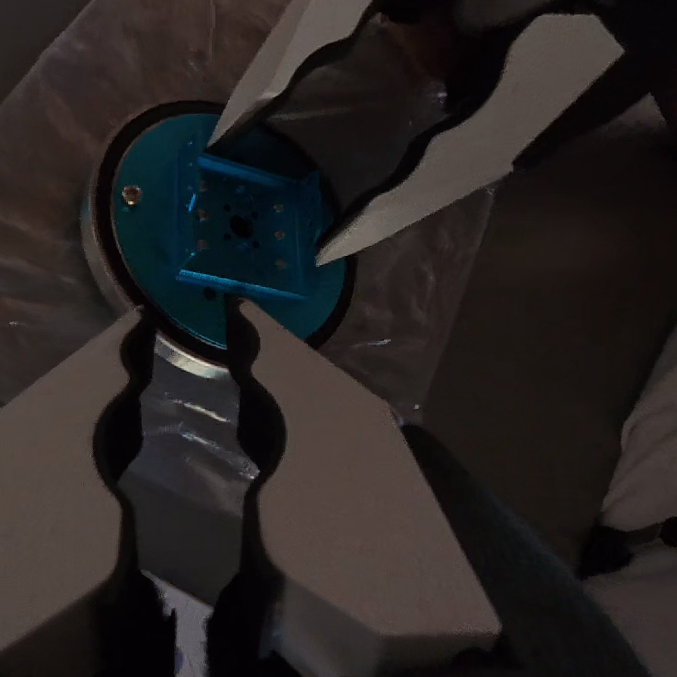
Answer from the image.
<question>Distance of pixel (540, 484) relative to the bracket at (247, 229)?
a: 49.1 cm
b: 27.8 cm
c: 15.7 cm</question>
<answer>c</answer>
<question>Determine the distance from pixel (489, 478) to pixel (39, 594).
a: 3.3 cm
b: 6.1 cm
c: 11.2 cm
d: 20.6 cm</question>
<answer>d</answer>
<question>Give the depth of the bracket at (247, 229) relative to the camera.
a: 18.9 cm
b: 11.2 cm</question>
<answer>a</answer>
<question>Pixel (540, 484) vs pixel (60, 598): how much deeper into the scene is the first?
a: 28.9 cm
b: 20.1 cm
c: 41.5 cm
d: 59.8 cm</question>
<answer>b</answer>
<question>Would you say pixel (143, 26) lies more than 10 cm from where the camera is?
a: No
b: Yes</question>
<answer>b</answer>
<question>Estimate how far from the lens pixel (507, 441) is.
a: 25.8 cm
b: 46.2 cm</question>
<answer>a</answer>
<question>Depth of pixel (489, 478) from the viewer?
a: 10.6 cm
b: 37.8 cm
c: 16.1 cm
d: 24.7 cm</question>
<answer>d</answer>
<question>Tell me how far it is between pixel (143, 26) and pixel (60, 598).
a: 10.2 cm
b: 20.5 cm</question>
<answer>b</answer>
